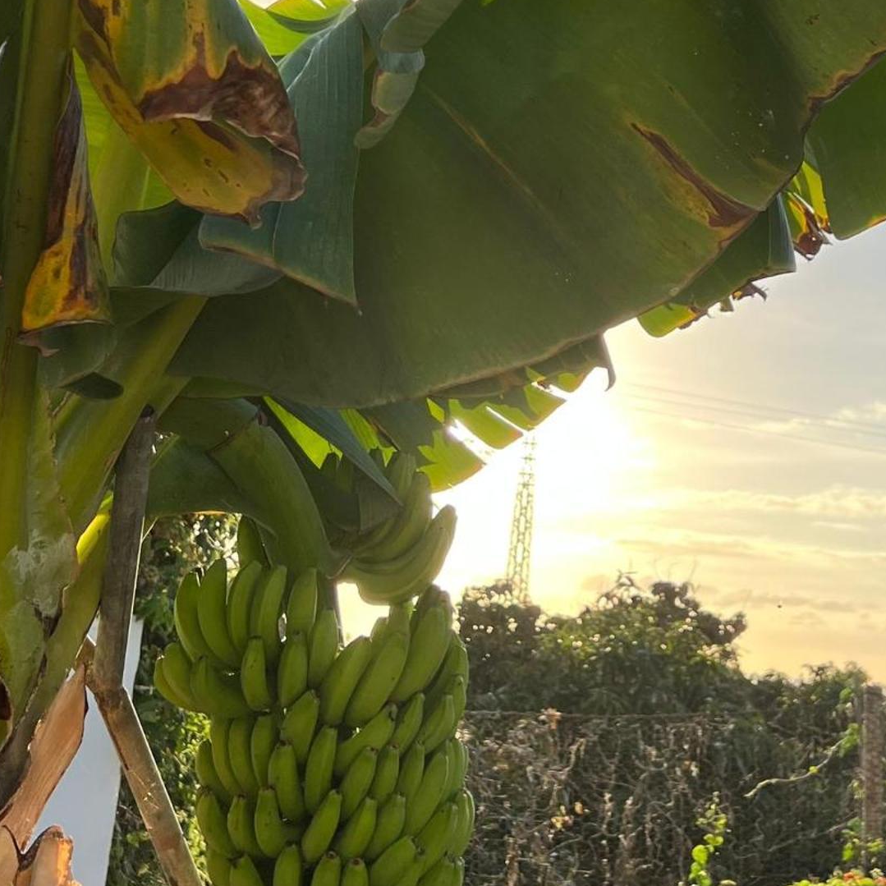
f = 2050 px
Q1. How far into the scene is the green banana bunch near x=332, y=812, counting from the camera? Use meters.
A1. 2.72 m.

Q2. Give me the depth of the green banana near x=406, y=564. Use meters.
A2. 2.88 m.

